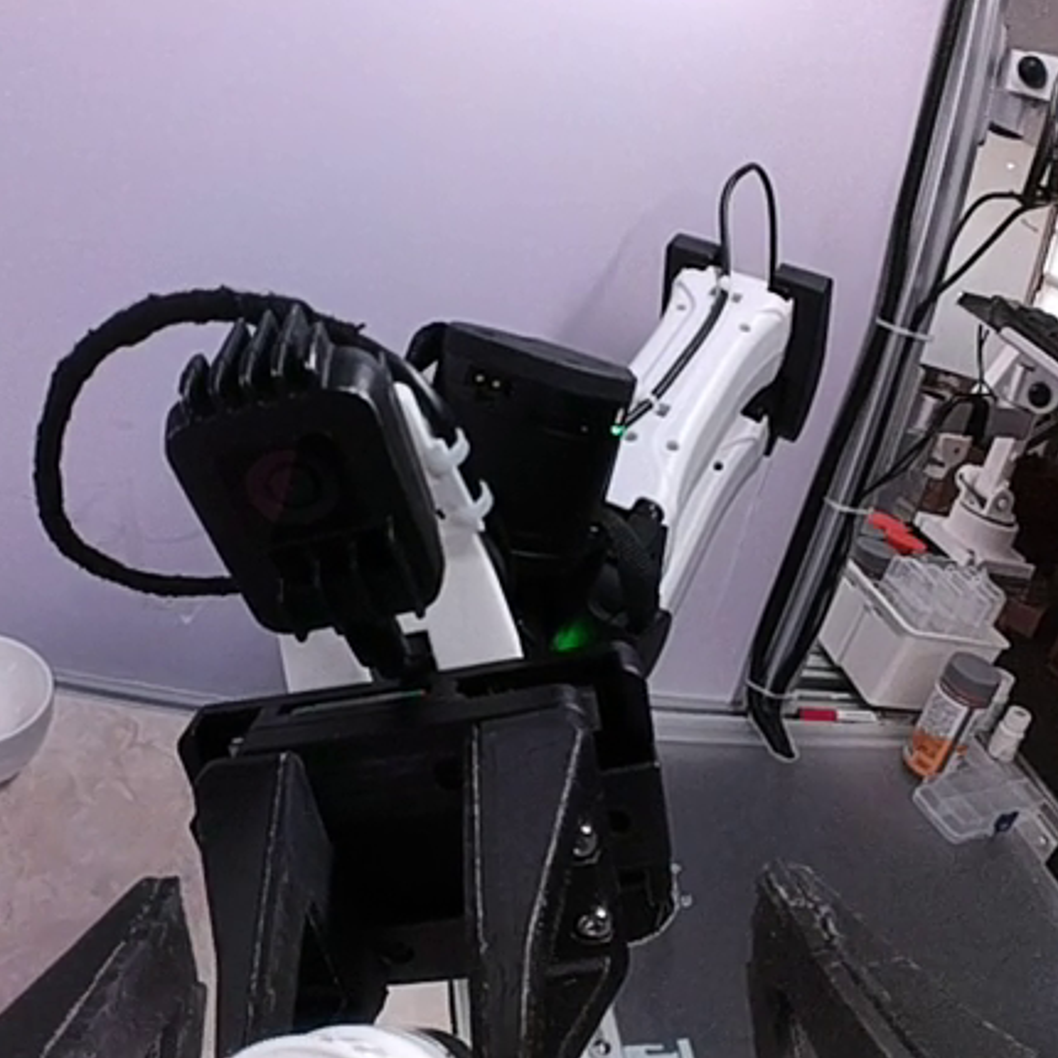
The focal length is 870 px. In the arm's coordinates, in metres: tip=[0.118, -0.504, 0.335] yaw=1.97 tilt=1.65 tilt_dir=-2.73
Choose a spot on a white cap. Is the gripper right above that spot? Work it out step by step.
White cap: at (353, 1044)
Spot straight below the gripper: (440, 1024)
Gap right in the picture ≈ -0.012 m
Gap up in the picture ≈ -0.012 m
Picture right, in the arm's axes = (cos(yaw), sin(yaw)) = (cos(1.97), sin(1.97)) = (-0.389, 0.921)
Picture up, in the arm's axes = (-sin(yaw), cos(yaw)) = (-0.921, -0.389)
Move = gap right × picture right + gap up × picture up = -0.012 × (-0.389, 0.921) + (-0.012) × (-0.921, -0.389) = (0.016, -0.006) m
Target = tip + move = (0.118, -0.504) + (0.016, -0.006) = (0.134, -0.510) m
Length of the move = √(0.016² + (-0.006)²) = 0.017 m
Lined up (within 0.02 m)? 0.017 < 0.02, so yes
